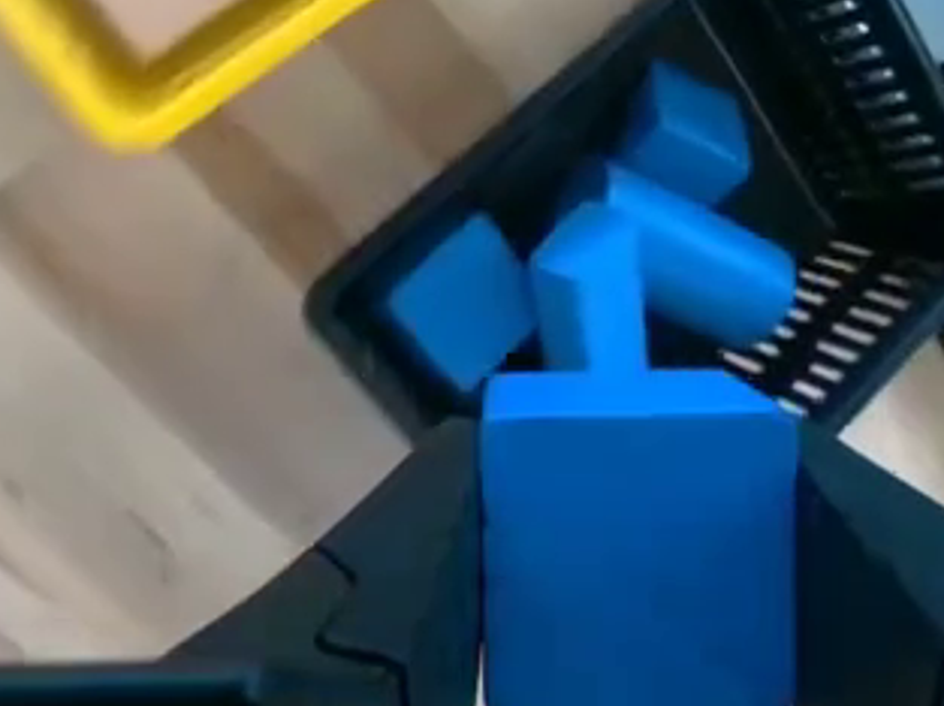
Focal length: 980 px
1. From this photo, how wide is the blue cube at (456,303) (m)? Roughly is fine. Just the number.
0.03
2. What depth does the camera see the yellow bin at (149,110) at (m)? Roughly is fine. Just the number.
0.17
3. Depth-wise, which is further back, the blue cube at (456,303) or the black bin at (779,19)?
black bin
